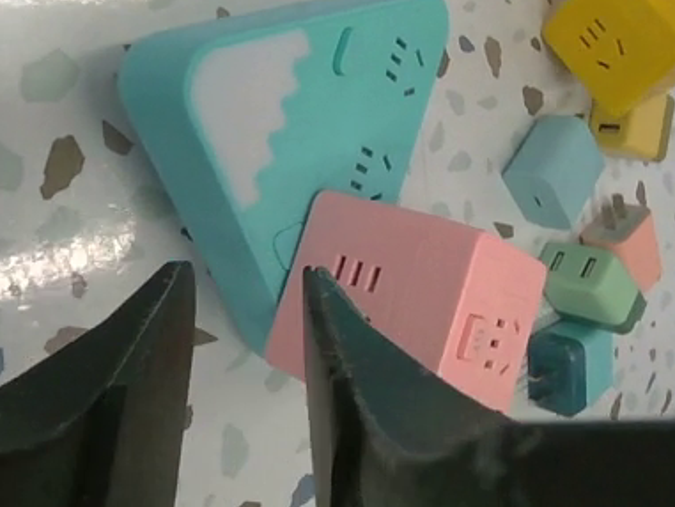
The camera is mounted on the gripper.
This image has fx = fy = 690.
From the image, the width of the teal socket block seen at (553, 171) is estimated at 44 mm.
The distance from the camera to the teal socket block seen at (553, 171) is 335 mm.
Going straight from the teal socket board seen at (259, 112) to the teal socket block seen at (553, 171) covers 193 mm.
